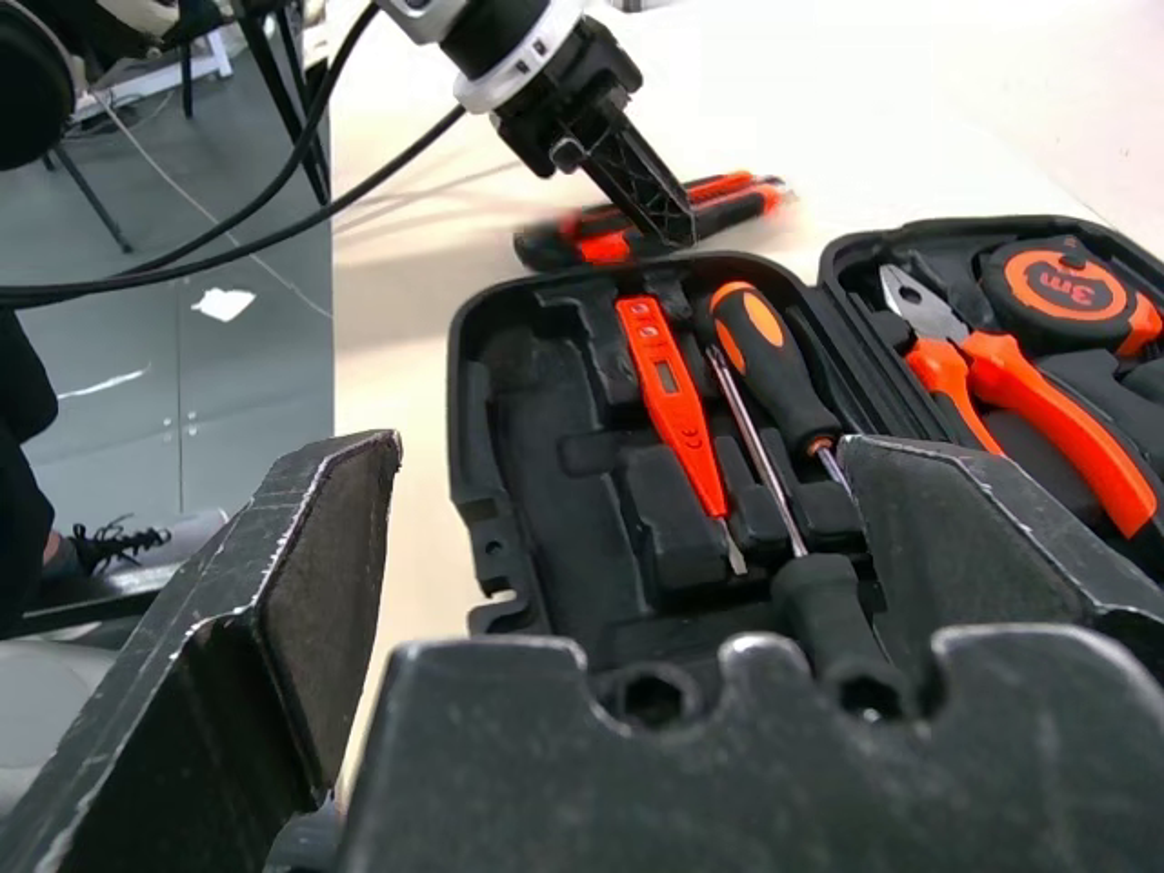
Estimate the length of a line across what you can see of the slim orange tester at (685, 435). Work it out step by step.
True size ≈ 1.6 cm
Opposite edges: (665, 442), (708, 428)
Size in the image = √((708 − 665)² + (442 − 428)²) = 45 px
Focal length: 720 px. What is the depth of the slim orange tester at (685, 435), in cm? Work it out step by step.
Distance = focal length × true size / size in the image = 720 × 1.6 / 45 = 25.6 cm
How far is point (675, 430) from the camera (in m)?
0.24
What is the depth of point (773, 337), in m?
0.27
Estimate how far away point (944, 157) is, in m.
0.39
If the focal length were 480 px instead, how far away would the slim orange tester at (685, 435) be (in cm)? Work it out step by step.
Distance = focal length × true size / size in the image = 480 × 1.6 / 45 = 17.1 cm
